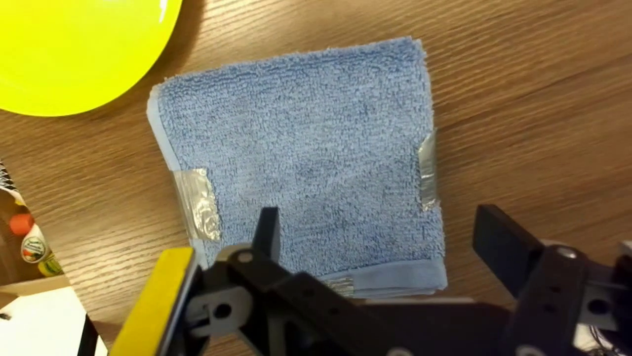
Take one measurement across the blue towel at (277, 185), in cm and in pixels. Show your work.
Physical size ≈ 16.7 cm
Edge pixels: (181, 200), (434, 163)
Size in the image = sqrt((434 - 181)^2 + (200 - 163)^2) = 256 px
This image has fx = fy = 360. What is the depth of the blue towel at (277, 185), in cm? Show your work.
Depth = focal length * physical size / size in the image = 360 * 16.7 / 256 = 23.5 cm
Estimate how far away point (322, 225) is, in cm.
24.2
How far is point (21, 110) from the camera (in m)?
0.232
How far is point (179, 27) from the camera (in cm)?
23.3
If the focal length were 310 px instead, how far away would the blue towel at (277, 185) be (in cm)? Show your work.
Depth = focal length * physical size / size in the image = 310 * 16.7 / 256 = 20.2 cm
